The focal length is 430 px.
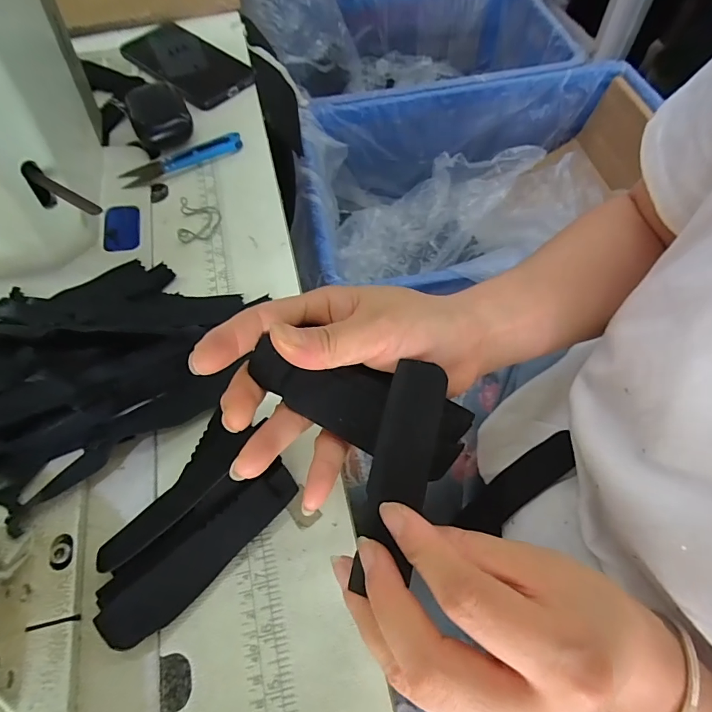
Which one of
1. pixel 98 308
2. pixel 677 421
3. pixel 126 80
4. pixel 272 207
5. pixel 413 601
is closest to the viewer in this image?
pixel 413 601

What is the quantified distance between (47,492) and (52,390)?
5.9 centimetres

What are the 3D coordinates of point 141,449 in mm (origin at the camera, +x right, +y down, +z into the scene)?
(-139, 61, 278)

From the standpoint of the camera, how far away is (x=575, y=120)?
817 mm

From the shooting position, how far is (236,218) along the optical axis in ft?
1.22

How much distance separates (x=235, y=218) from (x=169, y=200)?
67 mm

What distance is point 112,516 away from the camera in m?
0.26

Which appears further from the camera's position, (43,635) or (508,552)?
(43,635)

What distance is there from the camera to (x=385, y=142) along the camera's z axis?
0.77m

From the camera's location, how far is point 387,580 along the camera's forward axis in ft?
0.53

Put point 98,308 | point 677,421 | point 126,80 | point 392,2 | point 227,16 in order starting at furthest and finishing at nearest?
point 392,2 → point 227,16 → point 126,80 → point 98,308 → point 677,421

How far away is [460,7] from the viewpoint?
1.00m

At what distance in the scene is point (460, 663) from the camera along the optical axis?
0.14 meters

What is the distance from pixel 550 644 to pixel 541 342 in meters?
0.17

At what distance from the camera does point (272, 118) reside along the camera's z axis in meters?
0.45

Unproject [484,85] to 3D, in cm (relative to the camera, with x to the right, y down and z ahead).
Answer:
(22.3, -47.0, 74.5)

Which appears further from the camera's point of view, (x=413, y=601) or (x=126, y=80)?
(x=126, y=80)

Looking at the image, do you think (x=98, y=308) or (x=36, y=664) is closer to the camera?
(x=36, y=664)

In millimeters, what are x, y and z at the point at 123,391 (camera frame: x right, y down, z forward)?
(-152, 24, 281)

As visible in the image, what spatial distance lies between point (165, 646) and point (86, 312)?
8.74 inches

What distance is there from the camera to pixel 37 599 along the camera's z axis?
0.733ft

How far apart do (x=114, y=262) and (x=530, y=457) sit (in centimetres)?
36.8

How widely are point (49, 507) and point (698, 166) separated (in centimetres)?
39.7
